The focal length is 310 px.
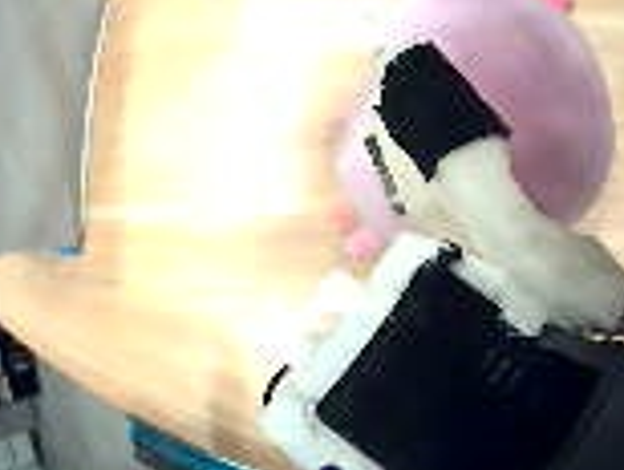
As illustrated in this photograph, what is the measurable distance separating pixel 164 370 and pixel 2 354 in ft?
8.804

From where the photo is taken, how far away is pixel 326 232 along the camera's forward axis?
0.626ft

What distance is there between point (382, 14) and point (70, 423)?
2.757 metres

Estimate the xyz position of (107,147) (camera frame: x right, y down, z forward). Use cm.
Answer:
(-20.4, -8.6, 25.8)

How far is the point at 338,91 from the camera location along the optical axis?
0.604ft

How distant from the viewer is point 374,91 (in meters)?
0.102

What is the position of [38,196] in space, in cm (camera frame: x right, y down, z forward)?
(-25.7, -3.2, 21.9)

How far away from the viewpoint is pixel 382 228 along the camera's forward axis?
11.5 cm

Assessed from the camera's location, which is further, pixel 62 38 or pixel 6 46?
pixel 62 38

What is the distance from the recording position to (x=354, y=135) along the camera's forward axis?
0.359 ft

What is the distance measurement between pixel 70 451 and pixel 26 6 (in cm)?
294.2

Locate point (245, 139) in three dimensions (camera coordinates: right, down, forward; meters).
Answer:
(-0.046, -0.067, 0.206)

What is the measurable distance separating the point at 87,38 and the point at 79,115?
95 mm

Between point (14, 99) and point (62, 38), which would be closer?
point (14, 99)

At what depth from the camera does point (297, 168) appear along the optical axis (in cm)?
19.5

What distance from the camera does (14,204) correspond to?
196mm

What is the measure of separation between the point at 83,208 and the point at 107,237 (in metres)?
0.053

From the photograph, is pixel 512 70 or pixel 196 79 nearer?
pixel 512 70

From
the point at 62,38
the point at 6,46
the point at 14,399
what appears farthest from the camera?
the point at 14,399

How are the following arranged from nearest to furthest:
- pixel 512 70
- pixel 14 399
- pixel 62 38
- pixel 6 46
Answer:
pixel 512 70 → pixel 6 46 → pixel 62 38 → pixel 14 399

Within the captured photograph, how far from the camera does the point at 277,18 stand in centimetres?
19.4

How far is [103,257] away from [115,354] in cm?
10.1

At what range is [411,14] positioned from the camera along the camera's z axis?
0.323 feet
